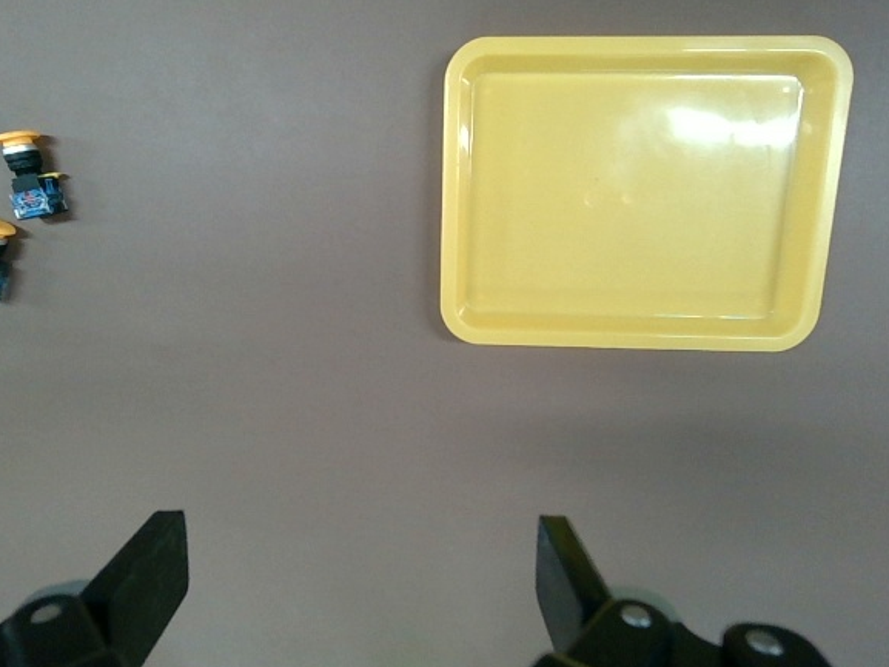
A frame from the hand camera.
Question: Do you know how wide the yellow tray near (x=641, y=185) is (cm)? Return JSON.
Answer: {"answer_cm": 32.8}

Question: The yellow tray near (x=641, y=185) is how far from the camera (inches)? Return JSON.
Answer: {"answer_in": 21.1}

